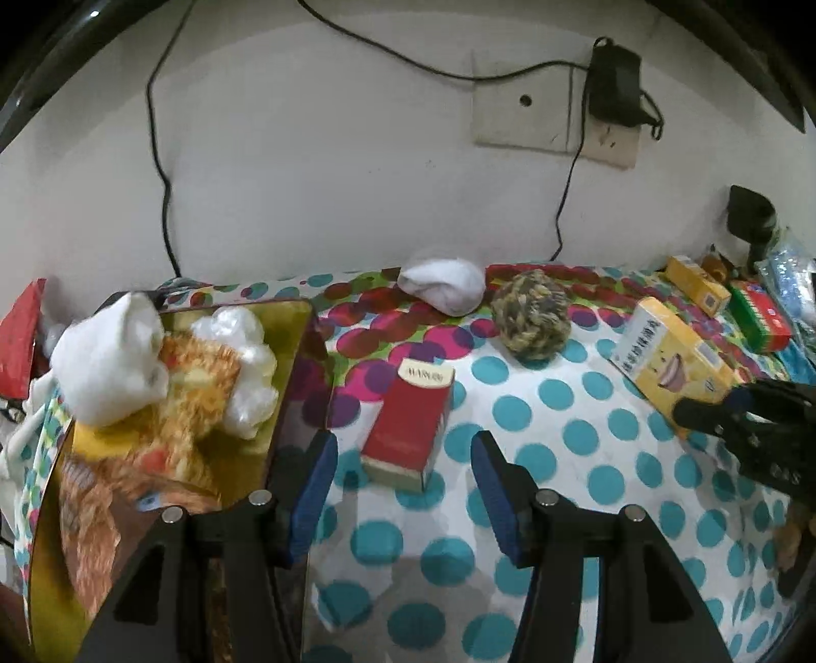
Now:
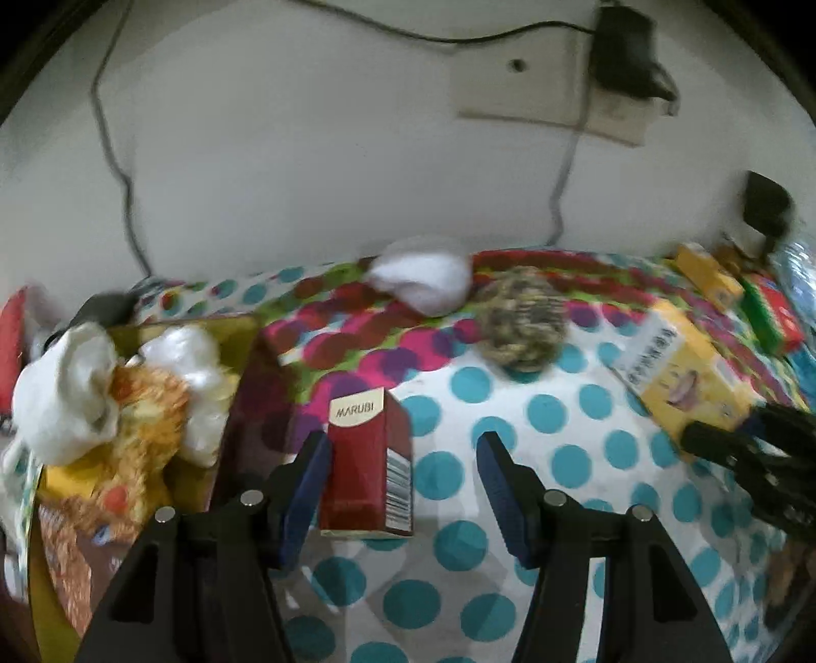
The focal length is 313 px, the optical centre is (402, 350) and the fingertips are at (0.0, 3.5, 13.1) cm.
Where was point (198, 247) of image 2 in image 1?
[231, 251]
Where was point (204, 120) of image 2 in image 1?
[247, 133]
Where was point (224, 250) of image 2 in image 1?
[256, 255]
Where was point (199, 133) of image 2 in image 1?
[241, 145]
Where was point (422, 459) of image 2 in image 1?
[452, 429]
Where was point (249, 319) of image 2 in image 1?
[302, 302]
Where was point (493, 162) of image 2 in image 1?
[504, 185]
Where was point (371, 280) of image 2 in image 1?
[399, 282]
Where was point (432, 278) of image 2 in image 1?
[455, 279]
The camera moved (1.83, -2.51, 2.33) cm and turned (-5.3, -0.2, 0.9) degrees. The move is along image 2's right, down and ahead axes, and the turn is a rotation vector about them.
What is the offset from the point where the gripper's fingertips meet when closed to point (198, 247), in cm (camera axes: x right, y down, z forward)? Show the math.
In image 1: (231, 251)
Lens distortion: too large to triangulate
Depth ≈ 23.3 cm
Right of the camera ≈ -18.8 cm
Down from the camera ≈ -9.5 cm
Offset = (right, down, depth) - fingertips = (-18.8, -9.5, 23.3) - (0.0, 3.5, 13.1) = (-18.8, -13.0, 10.2) cm
Would the fingertips close on that exact spot? no
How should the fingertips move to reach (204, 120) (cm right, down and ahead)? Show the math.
In image 1: (247, 133)
Lens distortion: too large to triangulate
Depth ≈ 14.7 cm
Right of the camera ≈ -14.5 cm
Down from the camera ≈ -17.0 cm
Offset = (right, down, depth) - fingertips = (-14.5, -17.0, 14.7) - (0.0, 3.5, 13.1) = (-14.5, -20.5, 1.6) cm
Would the fingertips close on that exact spot? no
